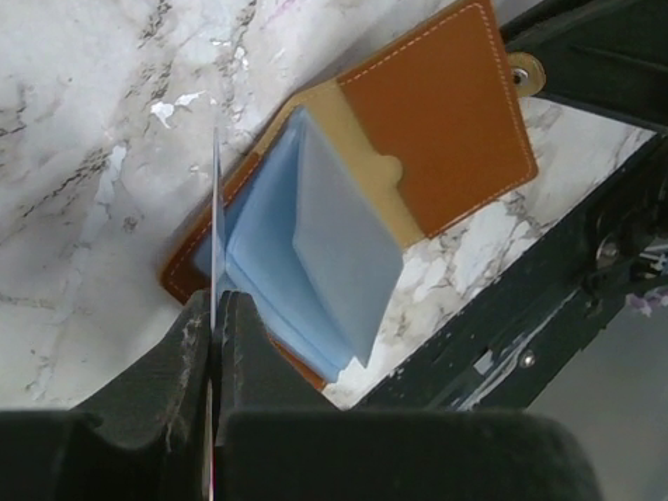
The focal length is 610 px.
Between the surface at <406, 445> and the surface at <124, 73>, which is nearer the lens? Tell me briefly. -> The surface at <406, 445>, I think.
Tell me which of the surface at <201, 188> and the surface at <629, 484> sits nearer to the lens. Answer in a sentence. -> The surface at <201, 188> is closer to the camera.
Would you say the surface at <643, 265> lies more than 29 cm from where the camera is? -> yes
For the surface at <453, 163> and the surface at <30, 131>, which is farther from the camera? Tell me briefly. -> the surface at <453, 163>
What's the spatial distance between the surface at <201, 188> and the surface at <30, 131>? Answer in a sentence. -> They're about 6.2 cm apart.
